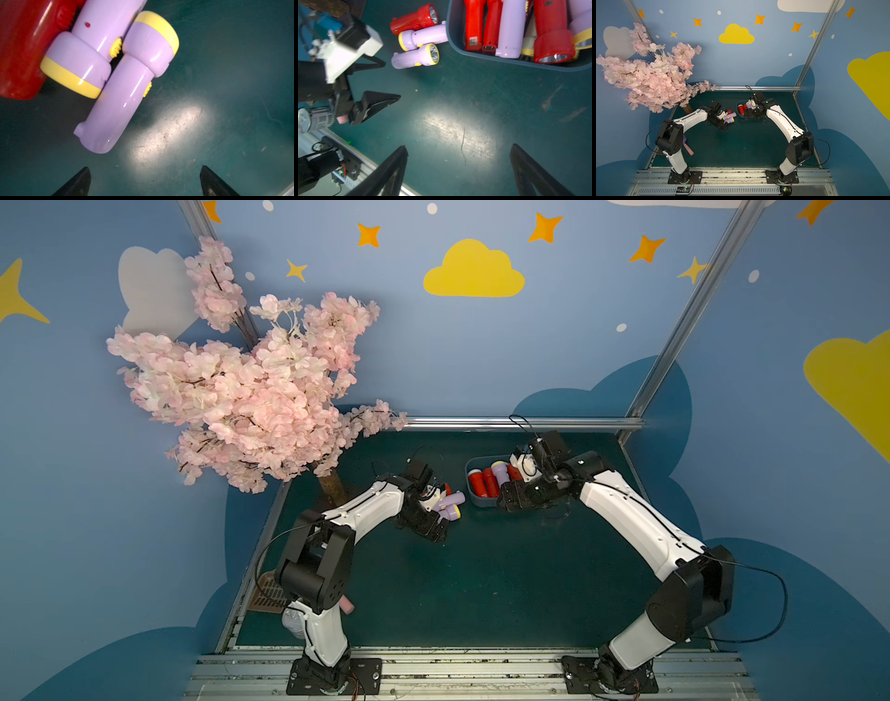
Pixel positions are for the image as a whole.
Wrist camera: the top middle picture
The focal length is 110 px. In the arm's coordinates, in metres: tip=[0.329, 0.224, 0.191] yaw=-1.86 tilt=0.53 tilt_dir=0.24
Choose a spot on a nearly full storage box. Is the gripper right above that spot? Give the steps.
Nearly full storage box: pixel (453, 27)
Spot straight below the gripper: (476, 112)
Offset right in the picture ≈ -0.043 m
Offset up in the picture ≈ 0.166 m
Picture right, in the arm's axes = (cos(yaw), sin(yaw)) = (cos(-1.86), sin(-1.86)) = (-0.285, -0.958)
Picture up, in the arm's axes = (-sin(yaw), cos(yaw)) = (0.958, -0.285)
Move = offset right × picture right + offset up × picture up = -0.043 × (-0.285, -0.958) + 0.166 × (0.958, -0.285) = (0.171, -0.006) m
Target = tip + move = (0.329, 0.224) + (0.171, -0.006) = (0.500, 0.218) m
Length of the move = √(0.171² + (-0.006)²) = 0.171 m
Lined up (within 0.02 m)? 0.171 ≥ 0.02, so no
